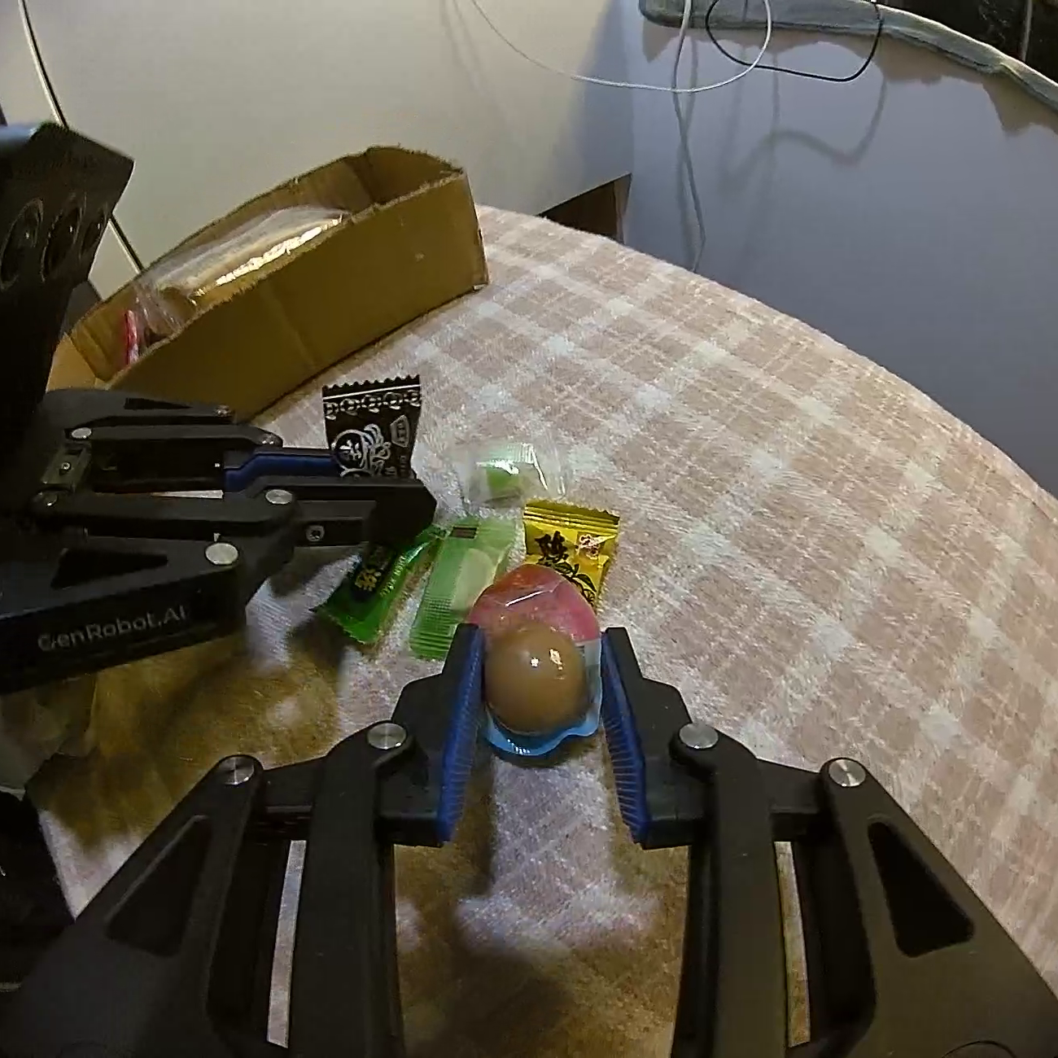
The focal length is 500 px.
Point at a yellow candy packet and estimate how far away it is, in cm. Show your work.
Pixel: (568, 542)
Edge pixels: (525, 544), (611, 562)
Apparent size = sqrt((611 - 525)^2 + (562 - 544)^2) = 88 px
True size ≈ 2.5 cm
Distance from the camera = focal length * true size / apparent size = 500 * 2.5 / 88 = 14.2 cm
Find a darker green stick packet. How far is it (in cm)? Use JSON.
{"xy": [375, 589], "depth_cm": 14.8}
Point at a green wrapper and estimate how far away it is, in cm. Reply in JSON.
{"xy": [460, 583], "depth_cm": 14.7}
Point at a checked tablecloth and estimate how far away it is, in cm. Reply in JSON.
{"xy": [815, 488], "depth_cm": 15.0}
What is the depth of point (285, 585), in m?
0.16
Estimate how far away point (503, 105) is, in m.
0.42
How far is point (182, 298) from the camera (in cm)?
18.0
